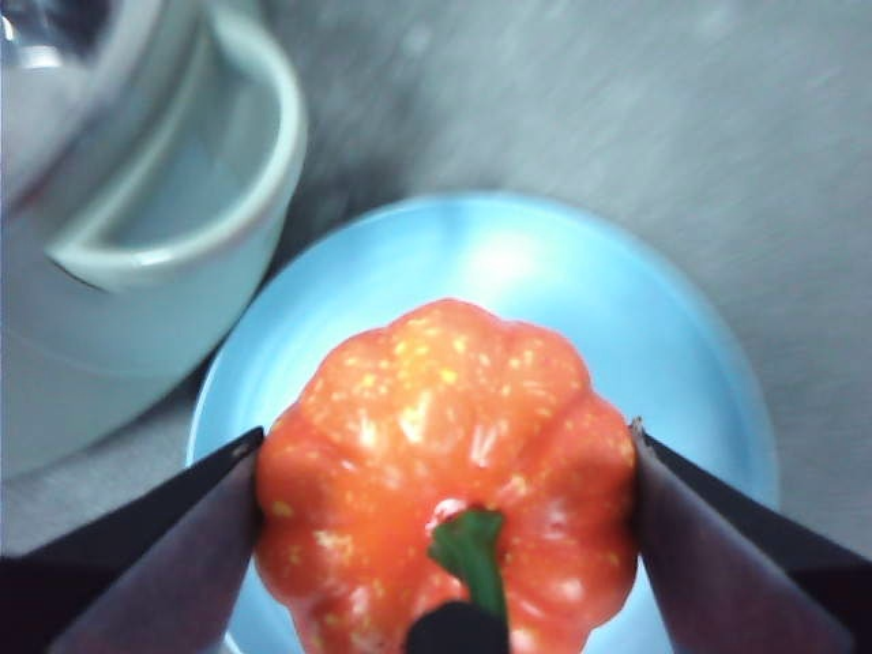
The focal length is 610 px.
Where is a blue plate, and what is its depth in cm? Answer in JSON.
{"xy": [572, 286], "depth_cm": 25.2}
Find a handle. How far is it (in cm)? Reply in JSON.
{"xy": [179, 191], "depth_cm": 15.3}
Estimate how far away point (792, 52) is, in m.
0.294
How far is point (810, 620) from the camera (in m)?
0.074
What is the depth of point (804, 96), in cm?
28.7
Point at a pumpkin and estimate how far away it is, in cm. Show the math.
Location: (448, 470)
Opposite edges: (258, 476), (631, 476)
Size in pixels = 631 − 258 = 373 px
Actual size ≈ 6.8 cm
Depth = focal length × actual size ÷ size in pixels = 610 × 6.8 ÷ 373 = 11.1 cm
